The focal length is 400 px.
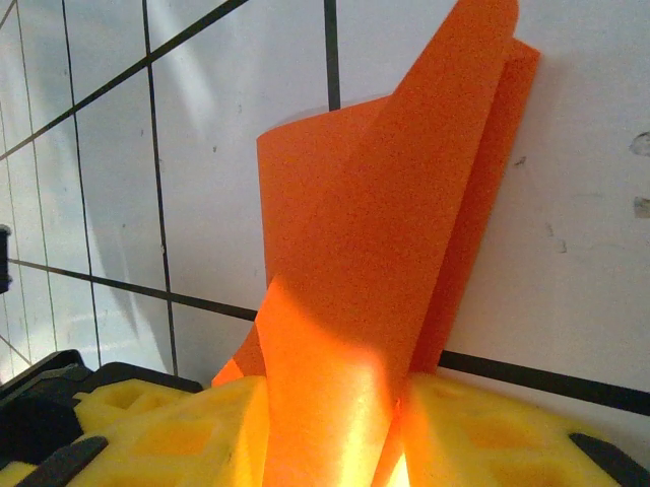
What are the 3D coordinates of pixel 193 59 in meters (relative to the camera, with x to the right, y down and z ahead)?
(-0.047, -0.067, 0.142)

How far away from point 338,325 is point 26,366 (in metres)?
0.448

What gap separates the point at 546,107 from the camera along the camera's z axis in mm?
70

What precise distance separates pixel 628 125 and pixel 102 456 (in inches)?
3.79

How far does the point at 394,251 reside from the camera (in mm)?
79

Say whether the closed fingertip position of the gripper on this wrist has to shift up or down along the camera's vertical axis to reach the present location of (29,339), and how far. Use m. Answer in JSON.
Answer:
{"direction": "down", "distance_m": 0.053}

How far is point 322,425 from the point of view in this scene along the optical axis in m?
0.092

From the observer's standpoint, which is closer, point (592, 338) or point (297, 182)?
point (592, 338)

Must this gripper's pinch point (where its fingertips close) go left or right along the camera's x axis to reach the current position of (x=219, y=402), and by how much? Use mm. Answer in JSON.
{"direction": "left", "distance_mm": 22}

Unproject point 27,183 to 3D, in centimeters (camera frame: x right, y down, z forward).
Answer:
(-24.1, -5.3, 32.3)

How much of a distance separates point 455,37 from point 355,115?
31 millimetres

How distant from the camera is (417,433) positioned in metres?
0.076

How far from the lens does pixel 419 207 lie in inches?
3.00

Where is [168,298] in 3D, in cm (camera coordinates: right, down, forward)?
(-6.8, 2.2, 17.4)

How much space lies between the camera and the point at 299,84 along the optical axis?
10.9 cm

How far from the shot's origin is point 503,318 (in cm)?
7.8

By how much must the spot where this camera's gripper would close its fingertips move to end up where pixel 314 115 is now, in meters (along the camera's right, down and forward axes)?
(-0.005, -0.070, 0.013)

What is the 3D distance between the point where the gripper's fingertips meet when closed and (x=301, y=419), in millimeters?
10

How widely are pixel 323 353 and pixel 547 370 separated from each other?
0.044 metres

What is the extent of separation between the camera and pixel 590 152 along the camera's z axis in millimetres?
66

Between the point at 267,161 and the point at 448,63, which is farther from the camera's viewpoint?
the point at 267,161

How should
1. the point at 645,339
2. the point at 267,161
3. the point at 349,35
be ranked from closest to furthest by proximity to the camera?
1. the point at 645,339
2. the point at 349,35
3. the point at 267,161

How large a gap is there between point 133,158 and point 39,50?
0.526 ft

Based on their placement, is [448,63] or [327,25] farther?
[327,25]

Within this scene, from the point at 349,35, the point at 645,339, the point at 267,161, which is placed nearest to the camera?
the point at 645,339

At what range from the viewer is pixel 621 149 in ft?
0.208

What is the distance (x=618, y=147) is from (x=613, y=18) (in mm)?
20
